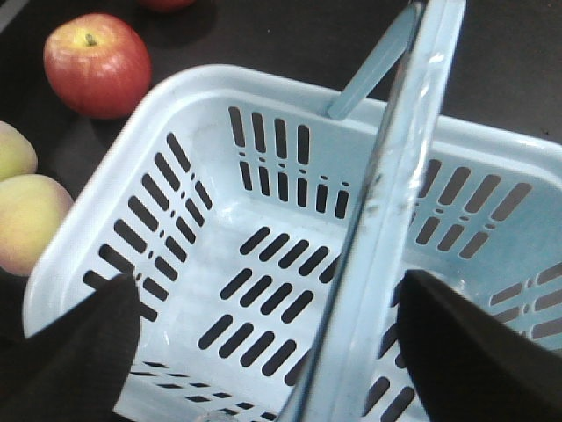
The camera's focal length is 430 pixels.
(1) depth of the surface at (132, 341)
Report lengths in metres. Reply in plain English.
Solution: The distance from the camera to the surface at (132, 341) is 0.120 m.
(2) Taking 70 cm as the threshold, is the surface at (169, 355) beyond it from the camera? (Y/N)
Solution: N.
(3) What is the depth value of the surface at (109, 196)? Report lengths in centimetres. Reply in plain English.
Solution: The z-distance from the camera to the surface at (109, 196) is 26.0 cm.
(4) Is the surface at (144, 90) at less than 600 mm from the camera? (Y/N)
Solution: Y.
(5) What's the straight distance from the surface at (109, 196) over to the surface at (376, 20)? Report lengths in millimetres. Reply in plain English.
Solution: The surface at (109, 196) and the surface at (376, 20) are 381 mm apart.
